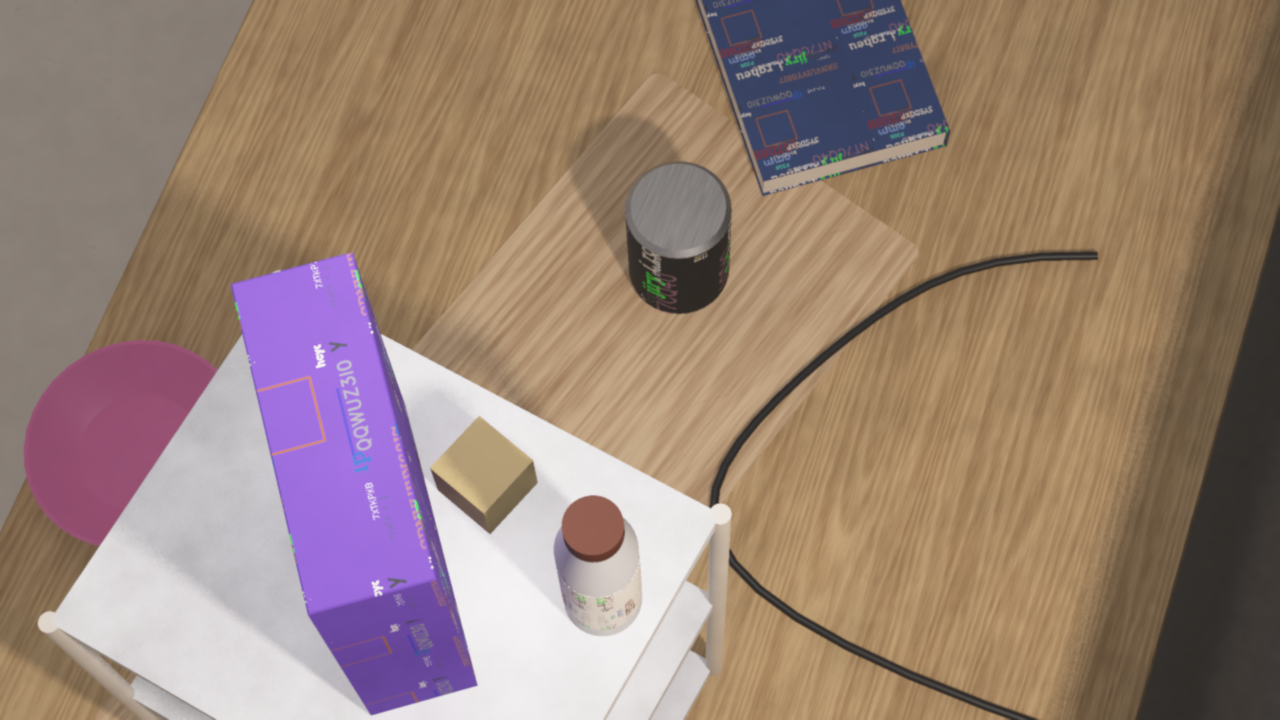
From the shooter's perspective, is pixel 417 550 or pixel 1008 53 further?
pixel 1008 53

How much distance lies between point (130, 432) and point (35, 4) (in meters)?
1.207

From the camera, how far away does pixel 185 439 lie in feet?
4.029

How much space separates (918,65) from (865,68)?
40 millimetres

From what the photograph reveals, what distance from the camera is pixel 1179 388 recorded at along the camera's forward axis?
63.26 inches

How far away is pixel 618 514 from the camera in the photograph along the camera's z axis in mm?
1068

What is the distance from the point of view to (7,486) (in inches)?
96.10

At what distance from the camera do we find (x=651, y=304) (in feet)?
5.344

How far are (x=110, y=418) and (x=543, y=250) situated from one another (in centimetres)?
33.7

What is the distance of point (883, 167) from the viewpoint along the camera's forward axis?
1675 millimetres

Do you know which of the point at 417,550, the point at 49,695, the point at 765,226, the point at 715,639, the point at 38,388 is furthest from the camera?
the point at 38,388

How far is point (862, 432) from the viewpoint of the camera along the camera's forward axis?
160.0 cm

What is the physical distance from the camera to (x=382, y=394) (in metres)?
1.012

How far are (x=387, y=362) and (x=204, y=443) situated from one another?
163 millimetres

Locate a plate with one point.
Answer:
(108, 430)

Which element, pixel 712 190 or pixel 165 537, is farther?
pixel 712 190

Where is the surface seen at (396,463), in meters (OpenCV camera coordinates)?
(-0.109, 0.046, 1.000)

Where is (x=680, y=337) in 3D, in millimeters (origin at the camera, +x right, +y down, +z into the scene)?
(30, -16, 1628)
